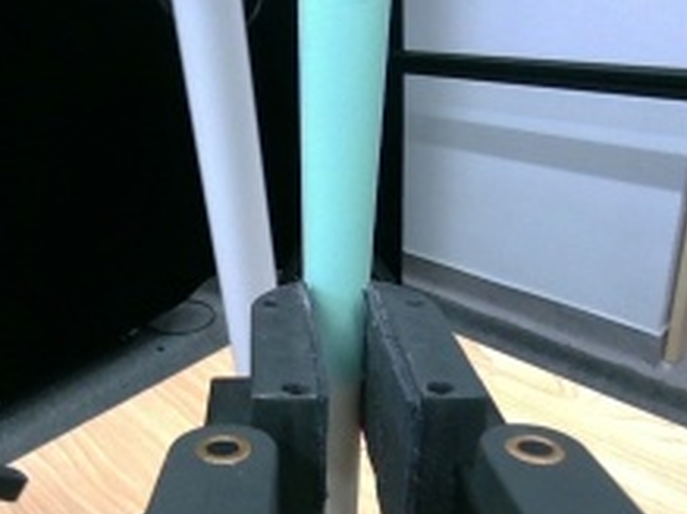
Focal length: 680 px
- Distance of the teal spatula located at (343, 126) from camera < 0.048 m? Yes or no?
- No.
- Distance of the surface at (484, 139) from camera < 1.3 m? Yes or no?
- No.
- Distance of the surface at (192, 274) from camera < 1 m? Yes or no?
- No.
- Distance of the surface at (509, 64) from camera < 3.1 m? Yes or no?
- Yes.
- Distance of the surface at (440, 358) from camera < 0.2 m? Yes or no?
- Yes.
